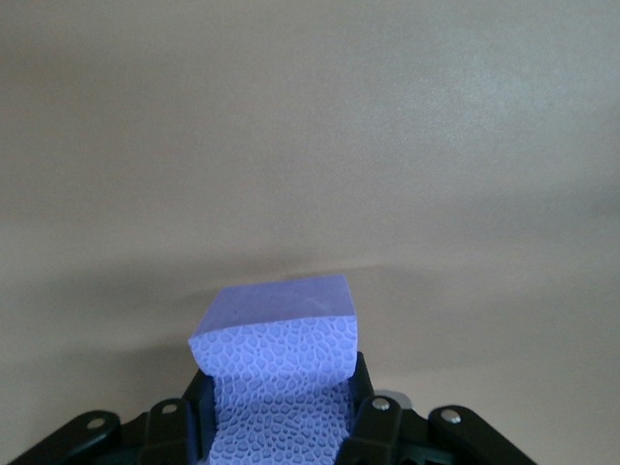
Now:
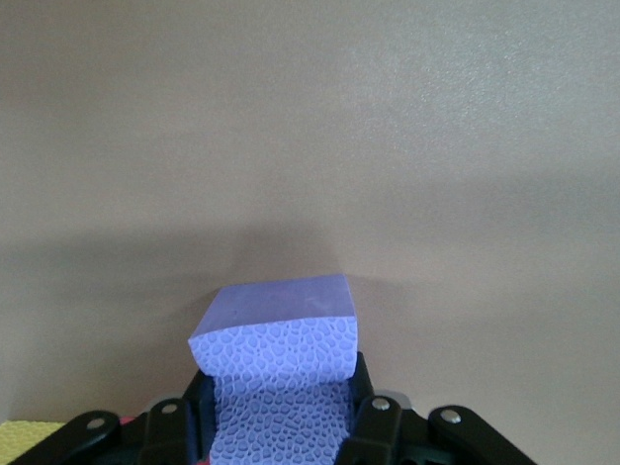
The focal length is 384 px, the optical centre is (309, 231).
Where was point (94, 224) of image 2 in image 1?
[92, 300]
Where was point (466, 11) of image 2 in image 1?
[366, 130]
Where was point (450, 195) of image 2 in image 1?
[367, 266]
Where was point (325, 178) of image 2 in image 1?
[269, 258]
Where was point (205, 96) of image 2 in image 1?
[174, 201]
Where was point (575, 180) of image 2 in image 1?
[464, 250]
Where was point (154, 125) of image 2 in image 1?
[136, 224]
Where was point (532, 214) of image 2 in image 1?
[433, 278]
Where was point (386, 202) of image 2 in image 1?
[317, 274]
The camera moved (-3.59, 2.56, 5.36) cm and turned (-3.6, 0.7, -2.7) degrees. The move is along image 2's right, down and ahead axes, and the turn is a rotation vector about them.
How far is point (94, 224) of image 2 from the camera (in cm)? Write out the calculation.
Same point in image 1: (92, 300)
Lens distortion: small
Without the rotation = (92, 300) rotated by (3.6, -0.7, 2.7) degrees = (85, 265)
Disparity in y = 265 − 224 = 41 px
Pixels from centre = 265 − 231 = 34 px
Depth = (focal length × move down − pixels from centre × move ahead) ÷ disparity = (384 × 2.56 − 34 × 5.36) ÷ 41 = (983.04 − 182.24) ÷ 41 = 800.8 ÷ 41 = 19.5 cm
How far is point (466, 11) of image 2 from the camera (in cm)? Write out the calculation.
Same point in image 1: (366, 130)
Lens distortion: small
Without the rotation = (366, 130) rotated by (3.6, -0.7, 2.7) degrees = (368, 107)
Disparity in x = 368 − 466 = -98 px
Pixels from centre = 368 − 309 = 59 px
Depth = (focal length × move right − pixels from centre × move ahead) ÷ disparity = (384 × (-3.59) − 59 × 5.36) ÷ (-98) = (-1378.56 − 316.24) ÷ (-98) = -1694.8 ÷ (-98) = 17.3 cm
